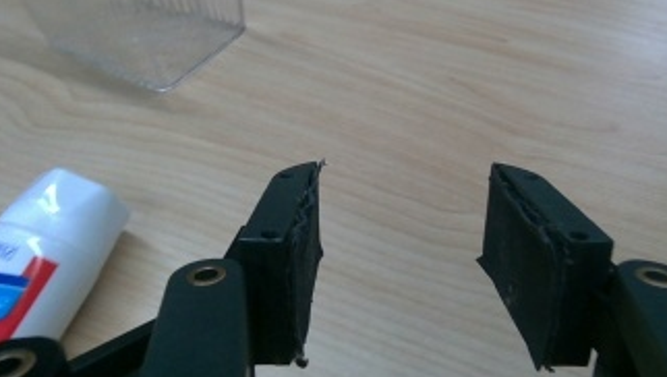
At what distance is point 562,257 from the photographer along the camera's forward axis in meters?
0.07

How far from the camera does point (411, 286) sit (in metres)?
0.18

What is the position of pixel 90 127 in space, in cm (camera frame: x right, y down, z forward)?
(-12.8, -3.3, 24.6)

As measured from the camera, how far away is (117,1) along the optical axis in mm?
227

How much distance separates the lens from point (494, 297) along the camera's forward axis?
0.590ft

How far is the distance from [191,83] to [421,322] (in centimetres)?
18.8

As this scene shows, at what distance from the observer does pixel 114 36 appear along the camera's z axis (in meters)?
0.25

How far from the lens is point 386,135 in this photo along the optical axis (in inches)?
9.42

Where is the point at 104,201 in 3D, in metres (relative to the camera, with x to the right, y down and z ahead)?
(-0.086, 0.005, 0.177)

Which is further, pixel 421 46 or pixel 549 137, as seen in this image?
pixel 421 46

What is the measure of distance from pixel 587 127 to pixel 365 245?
14.8 centimetres

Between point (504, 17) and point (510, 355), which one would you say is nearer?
point (510, 355)

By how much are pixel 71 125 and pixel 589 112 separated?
287mm

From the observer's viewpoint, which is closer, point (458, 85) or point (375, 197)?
point (375, 197)

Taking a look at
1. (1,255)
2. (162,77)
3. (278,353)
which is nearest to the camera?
(278,353)

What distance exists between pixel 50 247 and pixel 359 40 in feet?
0.70

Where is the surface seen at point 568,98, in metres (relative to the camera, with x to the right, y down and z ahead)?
(0.141, -0.054, 0.257)

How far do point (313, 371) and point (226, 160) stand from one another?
113 millimetres

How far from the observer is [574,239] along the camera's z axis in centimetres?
6.8

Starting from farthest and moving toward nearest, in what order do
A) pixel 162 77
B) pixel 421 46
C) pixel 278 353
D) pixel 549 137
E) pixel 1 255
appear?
pixel 421 46
pixel 162 77
pixel 549 137
pixel 1 255
pixel 278 353

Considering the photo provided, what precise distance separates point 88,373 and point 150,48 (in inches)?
8.45

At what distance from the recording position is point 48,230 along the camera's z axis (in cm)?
16.2

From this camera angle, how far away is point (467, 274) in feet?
0.61
